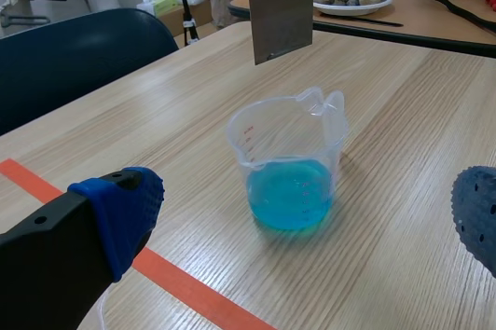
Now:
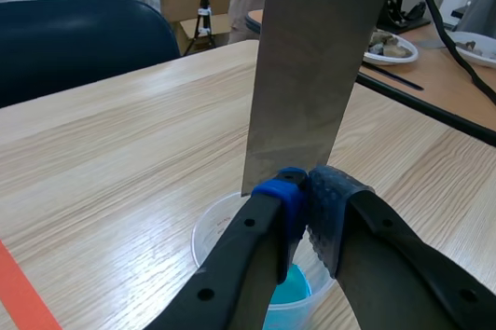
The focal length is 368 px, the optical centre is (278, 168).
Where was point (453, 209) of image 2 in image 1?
[446, 106]
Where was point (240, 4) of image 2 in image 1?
[220, 2]
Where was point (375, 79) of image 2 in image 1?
[356, 27]
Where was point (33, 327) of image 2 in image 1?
hidden
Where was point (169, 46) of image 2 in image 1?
[167, 41]
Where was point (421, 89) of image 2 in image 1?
[401, 25]
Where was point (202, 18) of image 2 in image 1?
[188, 30]
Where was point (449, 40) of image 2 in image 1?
out of view
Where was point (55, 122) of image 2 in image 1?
[89, 116]
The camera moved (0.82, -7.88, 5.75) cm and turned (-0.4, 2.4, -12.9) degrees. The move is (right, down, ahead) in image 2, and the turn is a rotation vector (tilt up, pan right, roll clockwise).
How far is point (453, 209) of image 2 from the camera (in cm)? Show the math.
Match in image 1: (446, 106)
Lens distortion: small
Corrected for the turn = (446, 106) rotated by (0.4, -2.4, 12.9) degrees = (438, 141)
Parallax in y = 141 − 209 = -68 px
Pixels from centre = 141 − 168 = -27 px
Depth = (focal length × move down − pixels from centre × move ahead) / parallax = (368 × (-7.88) − (-27) × 5.75) / (-68) = (-2899.84 − (-155.25)) / (-68) = -2744.59 / (-68) = 40.4 cm
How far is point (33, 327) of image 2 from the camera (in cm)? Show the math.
Match in image 1: hidden, so can't triangulate
Depth by eye ≈ 25.0 cm
